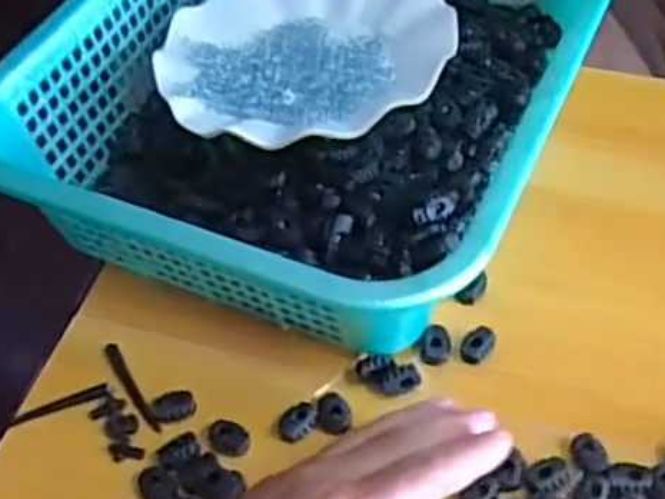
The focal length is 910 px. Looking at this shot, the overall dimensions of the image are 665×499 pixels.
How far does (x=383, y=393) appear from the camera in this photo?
1.577 ft

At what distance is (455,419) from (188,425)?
155mm

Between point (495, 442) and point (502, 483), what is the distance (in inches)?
3.13

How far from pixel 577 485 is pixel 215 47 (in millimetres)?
344

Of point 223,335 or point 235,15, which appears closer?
point 223,335

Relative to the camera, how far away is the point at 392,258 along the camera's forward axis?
0.50 metres

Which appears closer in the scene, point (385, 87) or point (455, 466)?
point (455, 466)

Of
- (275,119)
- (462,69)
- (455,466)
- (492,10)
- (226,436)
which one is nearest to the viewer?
(455,466)

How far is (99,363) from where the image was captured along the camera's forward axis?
1.665 ft

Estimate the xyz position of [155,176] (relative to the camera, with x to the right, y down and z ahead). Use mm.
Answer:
(-112, -46, 580)

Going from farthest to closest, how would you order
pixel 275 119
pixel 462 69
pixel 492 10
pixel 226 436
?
pixel 492 10 > pixel 462 69 > pixel 275 119 > pixel 226 436

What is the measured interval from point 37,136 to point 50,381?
0.479 ft

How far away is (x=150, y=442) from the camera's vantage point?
18.86 inches

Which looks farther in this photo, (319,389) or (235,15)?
(235,15)

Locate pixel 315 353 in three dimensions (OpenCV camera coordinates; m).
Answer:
(-0.010, 0.058, 0.507)

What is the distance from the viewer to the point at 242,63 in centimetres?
57.2

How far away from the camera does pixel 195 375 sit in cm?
50.2

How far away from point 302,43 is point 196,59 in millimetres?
69

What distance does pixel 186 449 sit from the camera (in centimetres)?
47.0

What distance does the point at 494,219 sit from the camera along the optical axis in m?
0.43

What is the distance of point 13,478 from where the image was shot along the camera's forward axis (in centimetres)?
46.7

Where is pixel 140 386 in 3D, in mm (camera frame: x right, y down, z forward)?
(-104, 75, 496)

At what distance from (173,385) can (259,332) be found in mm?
56
